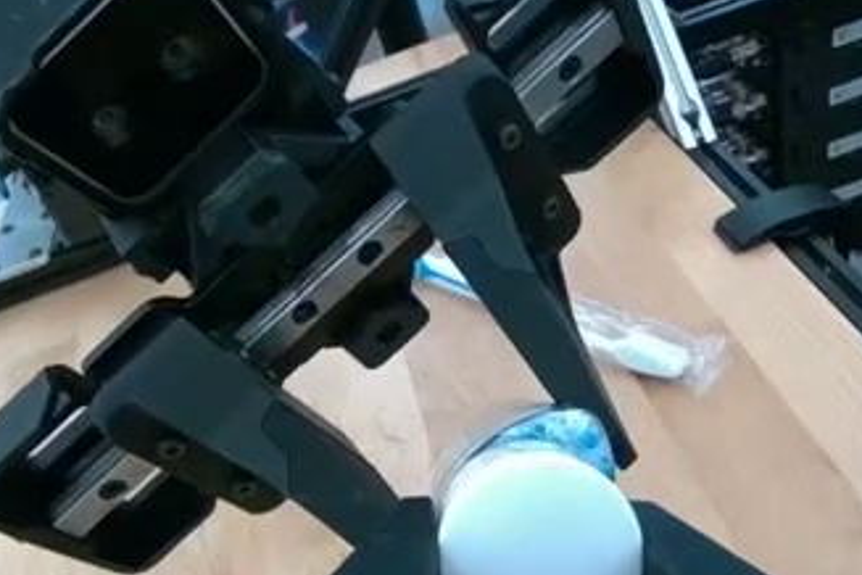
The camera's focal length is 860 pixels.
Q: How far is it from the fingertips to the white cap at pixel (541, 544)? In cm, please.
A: 2.0 cm.
